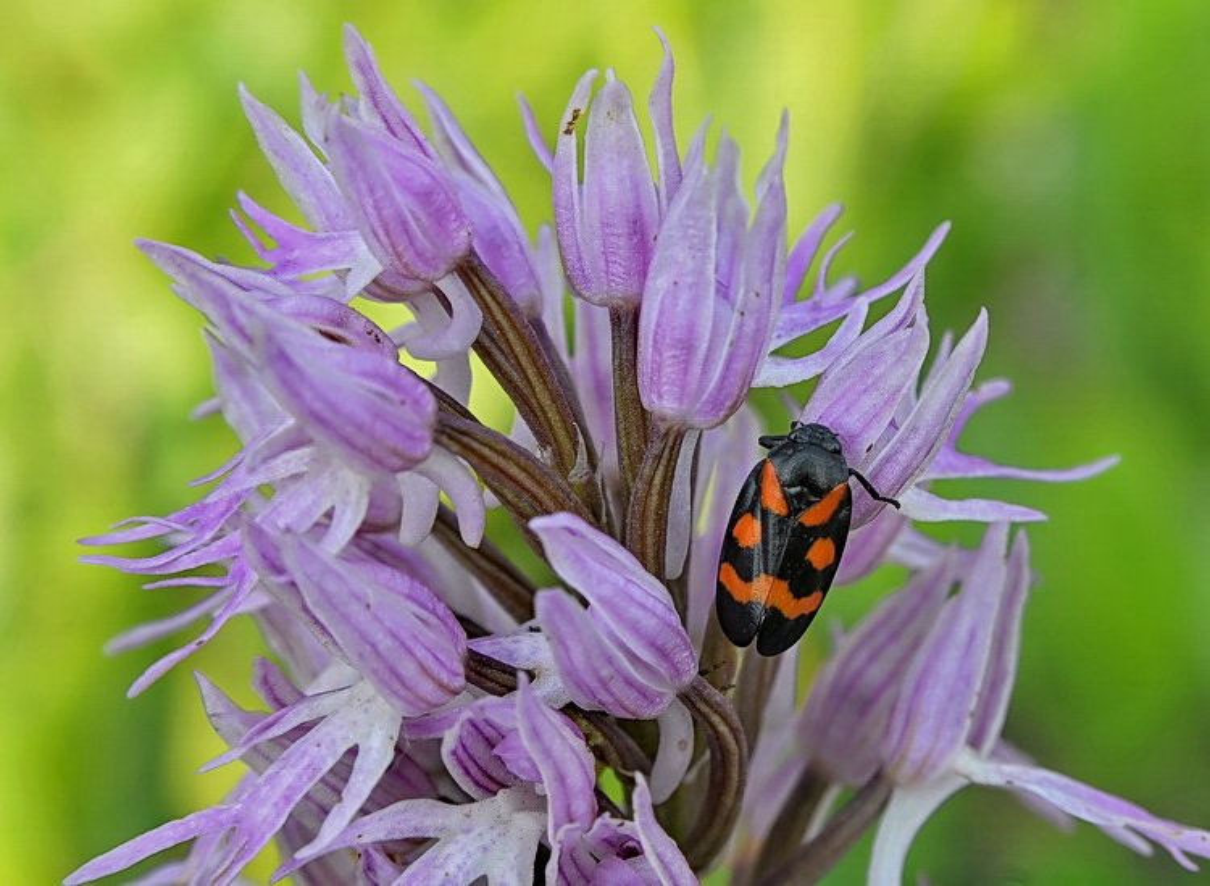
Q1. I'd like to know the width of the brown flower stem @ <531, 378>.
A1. I'd put it at 0.1 inches.

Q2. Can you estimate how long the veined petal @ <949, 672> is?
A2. Somewhere around 0.5 inches.

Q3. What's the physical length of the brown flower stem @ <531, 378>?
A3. I'd say 0.5 inches.

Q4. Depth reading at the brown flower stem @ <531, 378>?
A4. It's roughly 3.7 inches from the lens.

